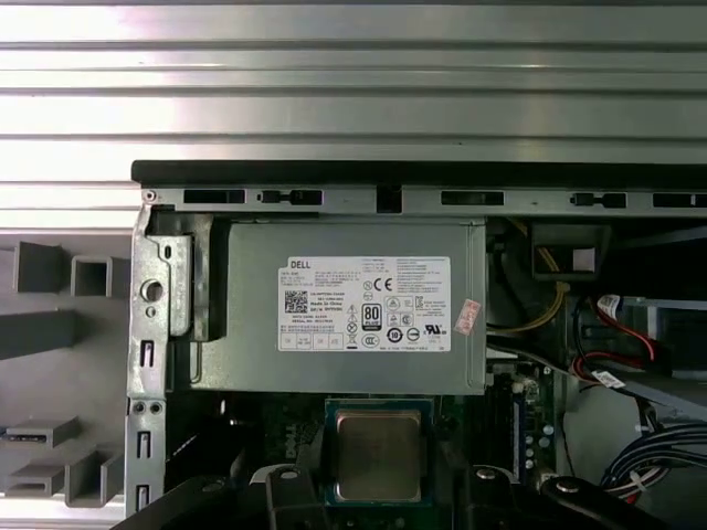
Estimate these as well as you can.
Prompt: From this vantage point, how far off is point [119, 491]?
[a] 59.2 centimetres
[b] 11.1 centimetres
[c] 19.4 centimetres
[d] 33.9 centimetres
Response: [d] 33.9 centimetres

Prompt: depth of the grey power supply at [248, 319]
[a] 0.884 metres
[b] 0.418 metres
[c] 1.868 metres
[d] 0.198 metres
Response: [d] 0.198 metres

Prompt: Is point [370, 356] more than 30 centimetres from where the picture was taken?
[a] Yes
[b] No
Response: [b] No

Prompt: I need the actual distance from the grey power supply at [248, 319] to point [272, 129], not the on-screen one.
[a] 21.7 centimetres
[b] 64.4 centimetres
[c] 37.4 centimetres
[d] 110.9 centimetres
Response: [a] 21.7 centimetres

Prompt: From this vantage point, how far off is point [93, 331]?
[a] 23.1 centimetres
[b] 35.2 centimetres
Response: [b] 35.2 centimetres

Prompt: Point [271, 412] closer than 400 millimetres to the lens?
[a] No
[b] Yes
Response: [b] Yes

